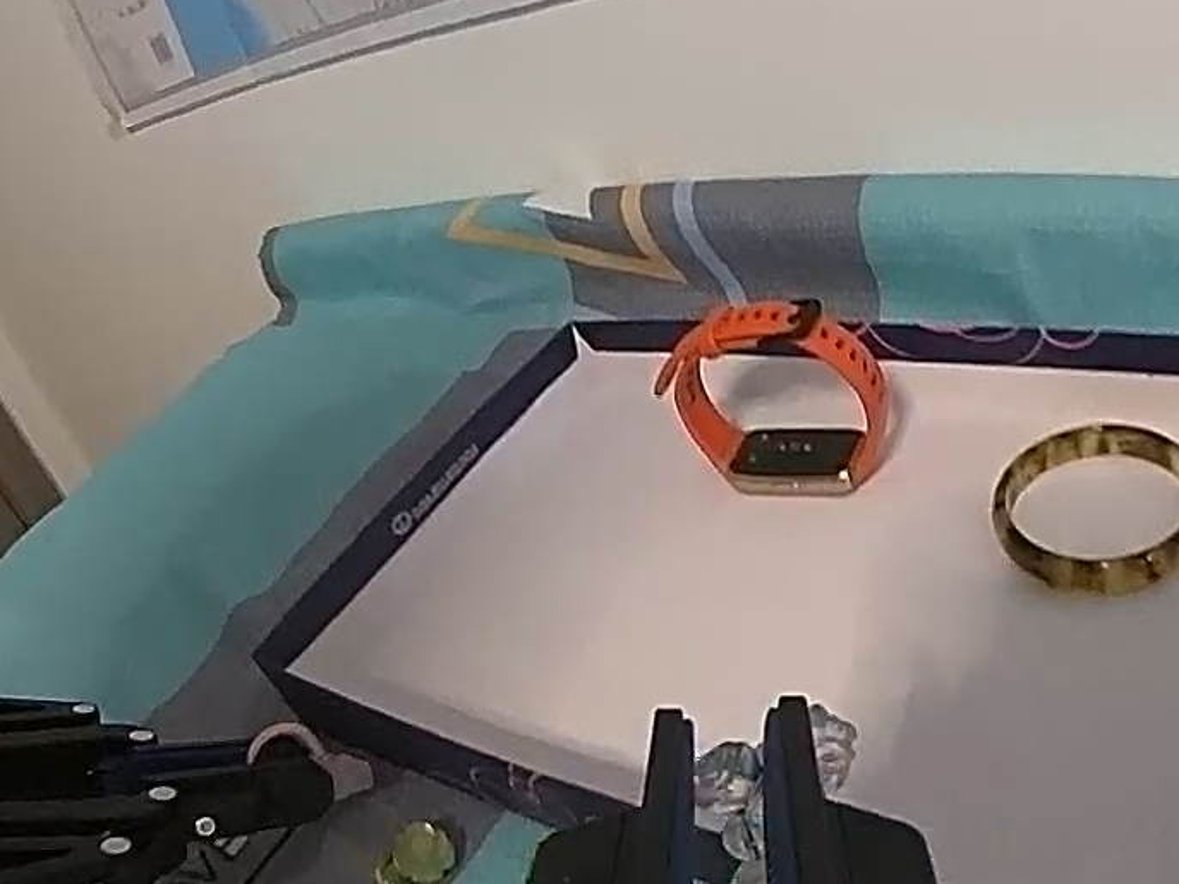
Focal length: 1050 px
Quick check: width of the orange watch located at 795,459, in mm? ~69 millimeters
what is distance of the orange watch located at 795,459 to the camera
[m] ~0.331 meters
